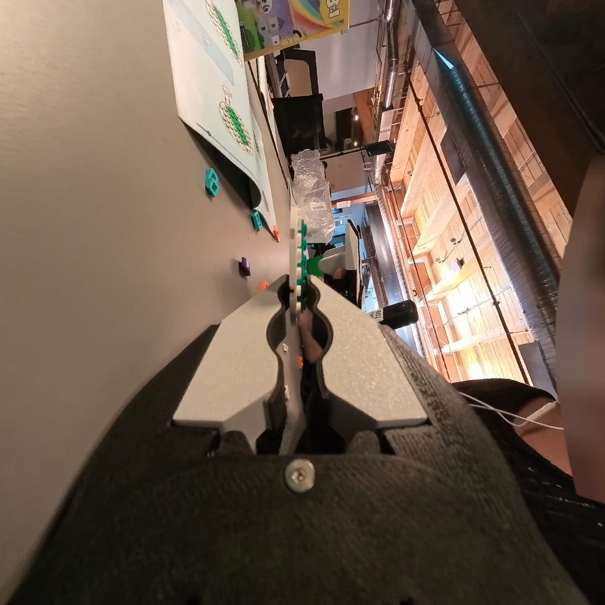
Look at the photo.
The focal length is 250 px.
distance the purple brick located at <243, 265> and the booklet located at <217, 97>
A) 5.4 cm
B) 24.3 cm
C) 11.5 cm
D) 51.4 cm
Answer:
C) 11.5 cm
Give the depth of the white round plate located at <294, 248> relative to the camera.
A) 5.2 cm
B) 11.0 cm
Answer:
B) 11.0 cm
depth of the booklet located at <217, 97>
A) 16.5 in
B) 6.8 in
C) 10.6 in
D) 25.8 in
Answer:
B) 6.8 in
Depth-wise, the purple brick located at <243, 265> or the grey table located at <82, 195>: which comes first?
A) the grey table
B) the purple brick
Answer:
A) the grey table
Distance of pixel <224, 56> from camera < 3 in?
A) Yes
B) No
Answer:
B) No
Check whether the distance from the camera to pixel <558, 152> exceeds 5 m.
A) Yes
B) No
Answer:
B) No
